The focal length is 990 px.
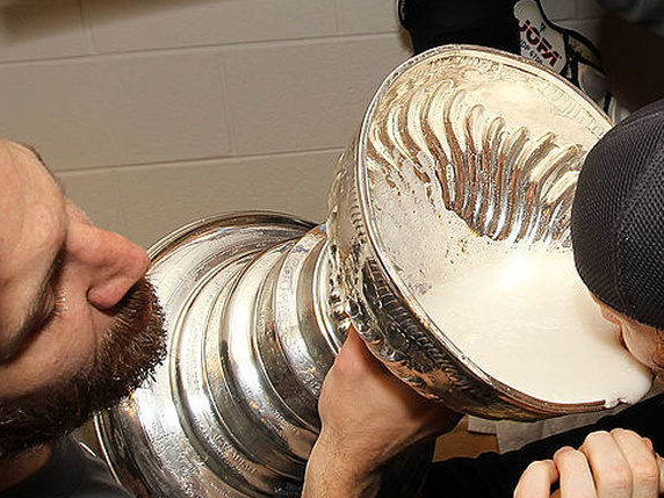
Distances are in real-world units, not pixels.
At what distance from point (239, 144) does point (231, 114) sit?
0.21ft

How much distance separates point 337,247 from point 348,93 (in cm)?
120

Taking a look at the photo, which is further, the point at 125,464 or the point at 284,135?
the point at 284,135

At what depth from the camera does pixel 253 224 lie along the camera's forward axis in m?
1.14

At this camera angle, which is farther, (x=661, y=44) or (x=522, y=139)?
(x=661, y=44)

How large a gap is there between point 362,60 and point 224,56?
26cm

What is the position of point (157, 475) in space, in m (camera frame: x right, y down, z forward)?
(-0.17, 0.22, 0.96)

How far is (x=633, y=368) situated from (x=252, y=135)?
1.24 metres

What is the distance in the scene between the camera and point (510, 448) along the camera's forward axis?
1662 millimetres

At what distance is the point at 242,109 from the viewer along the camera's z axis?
190 centimetres

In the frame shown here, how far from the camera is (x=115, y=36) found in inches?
72.1

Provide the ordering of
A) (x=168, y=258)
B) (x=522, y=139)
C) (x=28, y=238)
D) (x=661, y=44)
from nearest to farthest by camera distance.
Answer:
(x=28, y=238)
(x=522, y=139)
(x=168, y=258)
(x=661, y=44)

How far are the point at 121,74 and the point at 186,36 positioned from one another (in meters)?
0.14

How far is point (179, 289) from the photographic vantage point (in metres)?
1.04

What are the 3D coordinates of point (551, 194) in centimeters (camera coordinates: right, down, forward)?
(20, -5, 89)

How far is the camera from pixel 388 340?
678 millimetres

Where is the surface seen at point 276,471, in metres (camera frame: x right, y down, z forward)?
(-0.05, 0.22, 0.97)

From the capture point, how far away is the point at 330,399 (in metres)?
0.83

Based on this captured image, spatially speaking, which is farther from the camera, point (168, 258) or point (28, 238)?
point (168, 258)

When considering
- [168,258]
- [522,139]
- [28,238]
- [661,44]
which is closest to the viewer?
[28,238]

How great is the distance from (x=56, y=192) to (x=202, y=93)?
117cm

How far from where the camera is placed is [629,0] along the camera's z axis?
1.22 m

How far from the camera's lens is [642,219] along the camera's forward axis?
0.73 meters
